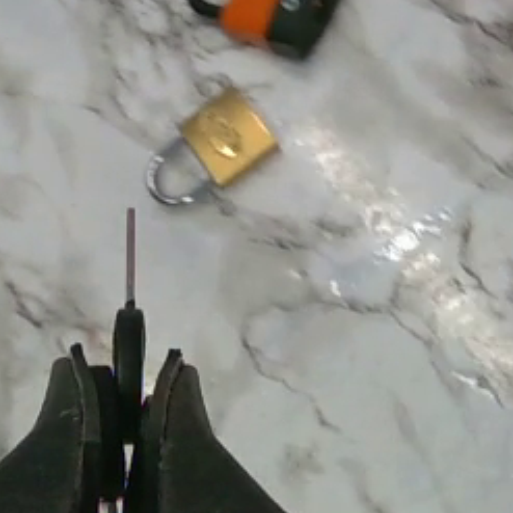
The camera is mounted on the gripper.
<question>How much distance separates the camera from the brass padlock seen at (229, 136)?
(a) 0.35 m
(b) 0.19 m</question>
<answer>a</answer>
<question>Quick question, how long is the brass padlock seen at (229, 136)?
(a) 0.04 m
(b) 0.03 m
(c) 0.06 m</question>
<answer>c</answer>
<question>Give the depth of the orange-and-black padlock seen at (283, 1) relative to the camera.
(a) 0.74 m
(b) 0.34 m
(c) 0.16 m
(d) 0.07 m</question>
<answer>b</answer>
